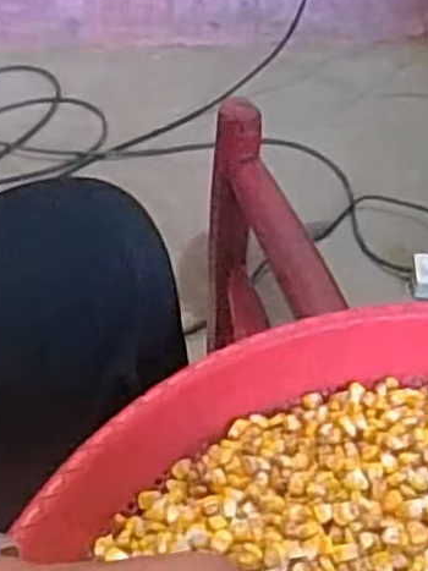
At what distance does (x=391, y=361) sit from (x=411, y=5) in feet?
3.70

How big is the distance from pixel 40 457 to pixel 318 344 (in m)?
0.16

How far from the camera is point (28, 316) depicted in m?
0.44

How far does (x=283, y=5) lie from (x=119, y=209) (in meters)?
1.06

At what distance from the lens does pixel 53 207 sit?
45.7cm

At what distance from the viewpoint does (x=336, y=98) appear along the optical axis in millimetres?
1392

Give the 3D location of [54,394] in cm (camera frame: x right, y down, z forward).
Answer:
(-7.8, 5.3, 42.8)

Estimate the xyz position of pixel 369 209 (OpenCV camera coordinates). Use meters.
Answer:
(0.218, -0.106, 1.173)

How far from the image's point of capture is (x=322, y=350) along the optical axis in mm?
481

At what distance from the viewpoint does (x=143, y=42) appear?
145.8cm

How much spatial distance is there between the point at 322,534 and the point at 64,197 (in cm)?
21.9

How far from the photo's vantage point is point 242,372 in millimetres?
464

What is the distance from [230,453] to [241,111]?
30.4cm

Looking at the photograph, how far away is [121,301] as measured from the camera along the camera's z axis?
0.45 meters

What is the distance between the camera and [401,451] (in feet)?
1.49

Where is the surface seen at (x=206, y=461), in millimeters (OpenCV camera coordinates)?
(-4, 92, 450)

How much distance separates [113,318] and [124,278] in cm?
2.3

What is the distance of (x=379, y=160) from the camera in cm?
130.6
